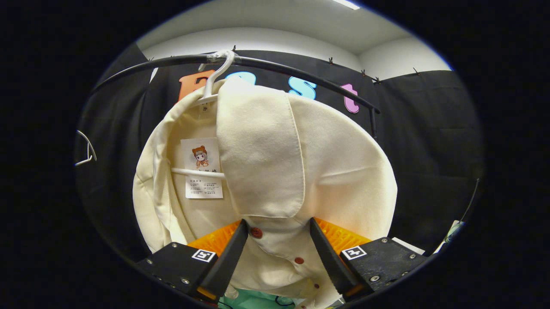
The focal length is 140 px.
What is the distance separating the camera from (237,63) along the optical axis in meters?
0.150

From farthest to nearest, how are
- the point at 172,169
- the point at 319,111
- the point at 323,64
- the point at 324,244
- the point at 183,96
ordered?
the point at 323,64
the point at 183,96
the point at 172,169
the point at 319,111
the point at 324,244

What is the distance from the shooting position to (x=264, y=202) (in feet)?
0.393

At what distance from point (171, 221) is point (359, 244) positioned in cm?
23.0

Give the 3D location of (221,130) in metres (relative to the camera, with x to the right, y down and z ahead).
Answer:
(-0.044, -0.025, 0.102)

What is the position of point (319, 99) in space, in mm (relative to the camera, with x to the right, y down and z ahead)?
(304, -460, 839)

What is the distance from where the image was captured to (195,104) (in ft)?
0.492

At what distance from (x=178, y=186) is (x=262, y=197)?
145mm

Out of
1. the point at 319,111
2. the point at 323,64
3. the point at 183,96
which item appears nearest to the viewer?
the point at 319,111

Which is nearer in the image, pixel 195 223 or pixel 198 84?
pixel 195 223

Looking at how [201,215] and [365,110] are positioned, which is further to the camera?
[365,110]

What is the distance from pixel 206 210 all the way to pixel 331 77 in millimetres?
1212

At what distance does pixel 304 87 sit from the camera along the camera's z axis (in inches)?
32.06

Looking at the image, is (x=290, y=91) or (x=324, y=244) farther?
(x=290, y=91)

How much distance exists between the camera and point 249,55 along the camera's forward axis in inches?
28.87

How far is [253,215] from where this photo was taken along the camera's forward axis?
125 millimetres

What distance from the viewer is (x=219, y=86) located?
0.149 meters

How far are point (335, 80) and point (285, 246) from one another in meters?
1.204

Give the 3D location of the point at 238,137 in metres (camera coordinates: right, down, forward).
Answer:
(-0.030, -0.019, 0.103)

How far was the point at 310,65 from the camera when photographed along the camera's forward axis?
82.7 centimetres

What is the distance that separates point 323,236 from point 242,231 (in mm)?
79

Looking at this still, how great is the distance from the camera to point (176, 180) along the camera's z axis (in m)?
0.167
